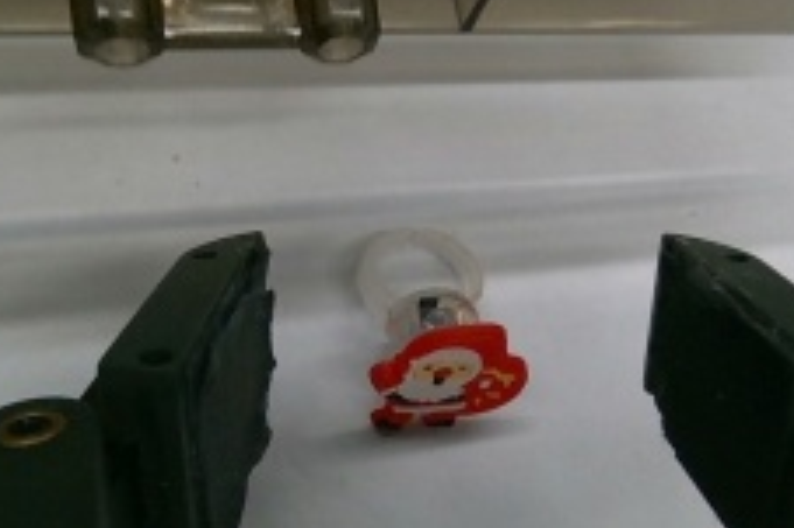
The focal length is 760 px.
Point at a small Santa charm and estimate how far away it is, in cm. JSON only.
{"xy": [452, 375], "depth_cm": 11.1}
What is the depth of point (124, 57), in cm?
8.4
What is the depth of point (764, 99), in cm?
16.3
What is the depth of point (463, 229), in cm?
13.6
